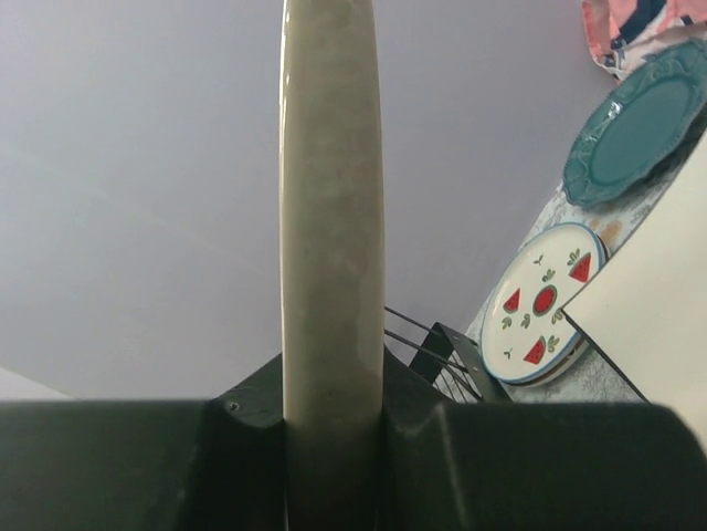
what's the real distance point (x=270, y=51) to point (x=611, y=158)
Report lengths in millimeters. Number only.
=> 490
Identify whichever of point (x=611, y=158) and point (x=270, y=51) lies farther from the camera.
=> point (x=270, y=51)
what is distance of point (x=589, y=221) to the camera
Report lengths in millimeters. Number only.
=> 530
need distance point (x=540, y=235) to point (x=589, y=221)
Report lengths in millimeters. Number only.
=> 58
